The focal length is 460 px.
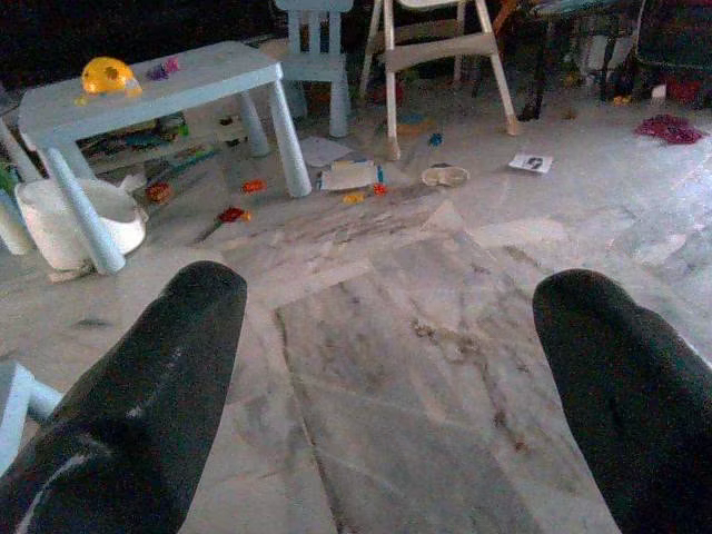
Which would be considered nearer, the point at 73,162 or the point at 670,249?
the point at 670,249

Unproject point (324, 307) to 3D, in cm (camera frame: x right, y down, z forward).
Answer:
(-9.5, 9.6, 113.1)

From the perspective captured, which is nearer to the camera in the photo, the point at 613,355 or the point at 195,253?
the point at 613,355

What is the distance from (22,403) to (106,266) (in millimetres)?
673

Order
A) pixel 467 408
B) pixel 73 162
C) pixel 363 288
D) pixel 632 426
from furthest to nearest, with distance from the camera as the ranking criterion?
pixel 73 162 → pixel 363 288 → pixel 467 408 → pixel 632 426

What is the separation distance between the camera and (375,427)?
2.885 feet

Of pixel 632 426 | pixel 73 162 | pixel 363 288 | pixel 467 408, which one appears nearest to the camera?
pixel 632 426

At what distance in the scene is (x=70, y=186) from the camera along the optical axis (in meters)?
1.195

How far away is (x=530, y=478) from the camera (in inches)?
30.68

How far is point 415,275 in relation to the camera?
119.2 centimetres

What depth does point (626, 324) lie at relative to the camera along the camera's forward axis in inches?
2.94

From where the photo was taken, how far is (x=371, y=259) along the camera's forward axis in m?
1.257

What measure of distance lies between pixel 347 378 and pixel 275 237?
0.577 meters

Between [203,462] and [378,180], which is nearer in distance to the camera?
[203,462]

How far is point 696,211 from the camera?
4.286 feet

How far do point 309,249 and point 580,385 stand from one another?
1.250 m

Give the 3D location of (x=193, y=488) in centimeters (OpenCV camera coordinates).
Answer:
(-2.9, 3.7, 7.6)

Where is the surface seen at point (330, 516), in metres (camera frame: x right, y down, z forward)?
(-0.054, 0.424, 0.773)

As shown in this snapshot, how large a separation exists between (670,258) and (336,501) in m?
1.016

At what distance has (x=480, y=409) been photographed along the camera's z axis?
2.894 feet

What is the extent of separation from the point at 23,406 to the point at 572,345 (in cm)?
88.6

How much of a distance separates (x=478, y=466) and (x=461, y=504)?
0.243ft

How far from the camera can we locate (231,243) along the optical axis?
1.381 meters
